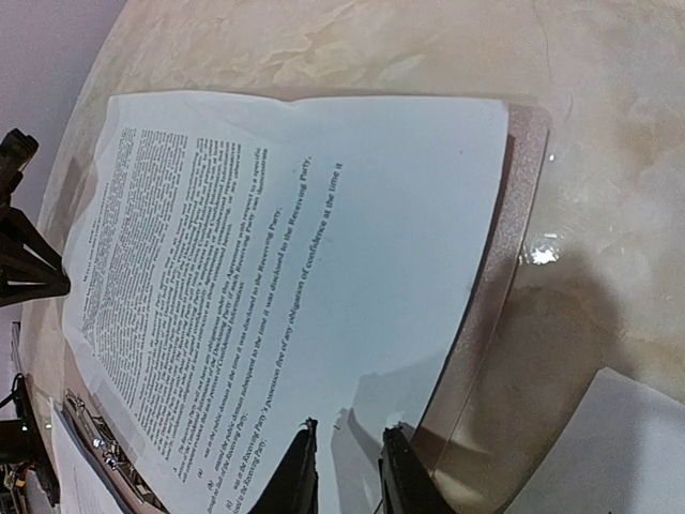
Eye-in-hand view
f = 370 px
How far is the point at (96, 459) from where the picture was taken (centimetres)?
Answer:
21.6
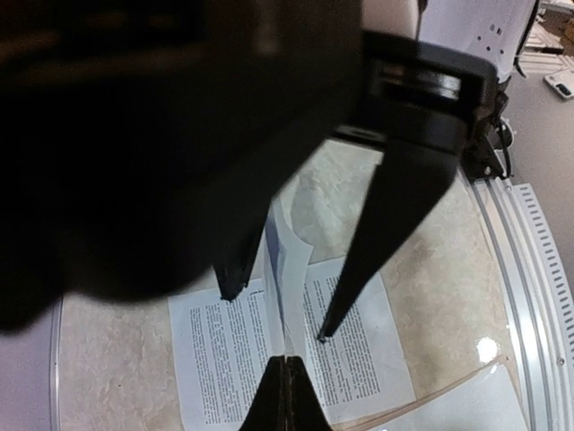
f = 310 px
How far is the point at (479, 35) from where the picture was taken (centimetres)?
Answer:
28.0
